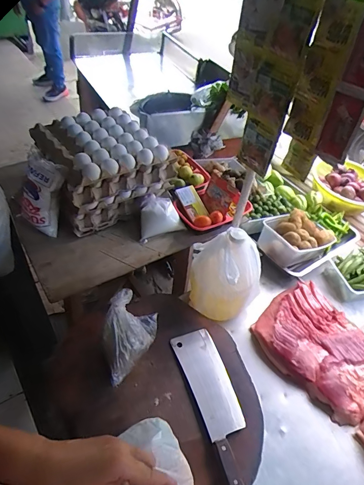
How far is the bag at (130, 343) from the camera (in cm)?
69.6
